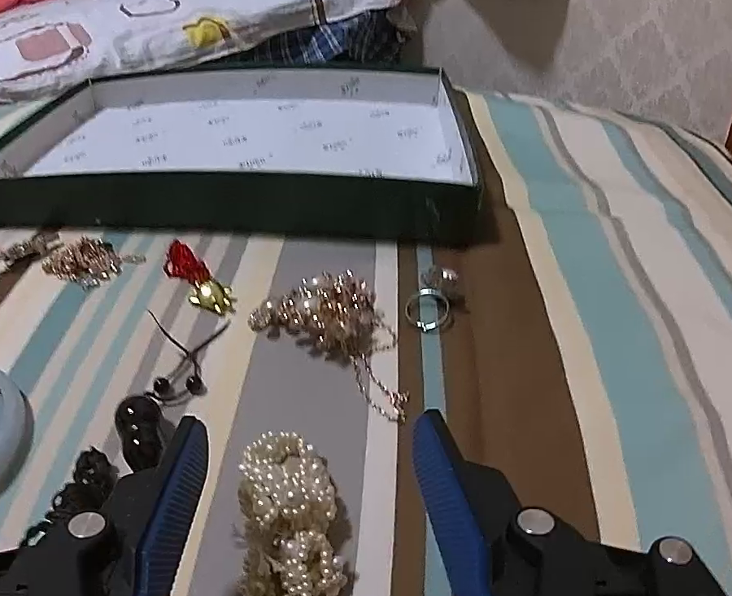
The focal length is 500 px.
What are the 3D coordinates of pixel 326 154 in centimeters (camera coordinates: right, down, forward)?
(-2.5, -9.5, 32.0)

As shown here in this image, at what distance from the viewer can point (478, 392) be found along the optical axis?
177mm

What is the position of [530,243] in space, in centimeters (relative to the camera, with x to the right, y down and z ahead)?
(8.6, -2.8, 25.0)

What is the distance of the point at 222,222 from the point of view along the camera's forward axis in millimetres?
245

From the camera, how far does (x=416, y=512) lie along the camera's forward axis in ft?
0.461

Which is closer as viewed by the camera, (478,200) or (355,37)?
(478,200)

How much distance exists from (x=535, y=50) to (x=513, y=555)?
37.32 inches

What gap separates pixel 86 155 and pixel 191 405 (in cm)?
26.0

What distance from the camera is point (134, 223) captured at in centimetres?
24.7

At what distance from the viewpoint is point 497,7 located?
82.0 centimetres

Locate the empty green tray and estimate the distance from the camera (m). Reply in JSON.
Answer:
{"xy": [233, 208], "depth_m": 0.239}

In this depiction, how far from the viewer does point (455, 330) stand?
7.91 inches

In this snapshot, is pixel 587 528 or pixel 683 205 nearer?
pixel 587 528

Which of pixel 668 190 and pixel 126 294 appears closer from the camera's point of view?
pixel 126 294

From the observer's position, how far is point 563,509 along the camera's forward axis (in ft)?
0.461

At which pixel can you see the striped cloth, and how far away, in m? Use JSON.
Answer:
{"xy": [647, 317], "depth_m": 0.212}

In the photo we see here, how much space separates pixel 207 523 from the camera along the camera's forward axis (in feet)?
0.435

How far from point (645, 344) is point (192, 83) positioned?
0.395 metres

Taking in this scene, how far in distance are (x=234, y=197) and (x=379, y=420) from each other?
0.132m

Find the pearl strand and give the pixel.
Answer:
(294, 549)
